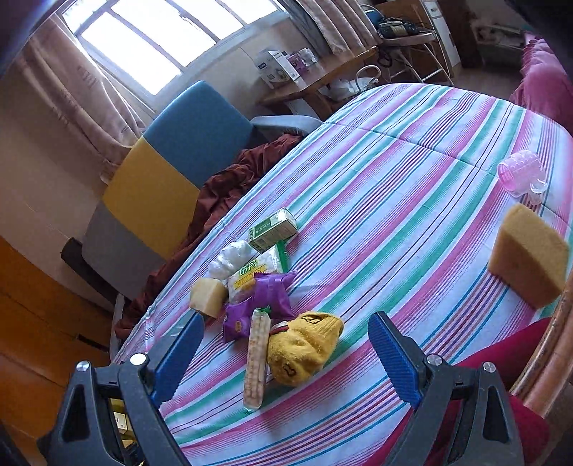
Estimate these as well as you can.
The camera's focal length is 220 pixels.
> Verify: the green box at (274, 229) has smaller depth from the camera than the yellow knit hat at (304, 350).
no
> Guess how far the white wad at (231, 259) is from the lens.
337 millimetres
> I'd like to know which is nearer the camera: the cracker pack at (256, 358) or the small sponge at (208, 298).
the cracker pack
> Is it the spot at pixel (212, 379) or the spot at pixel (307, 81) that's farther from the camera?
the spot at pixel (307, 81)
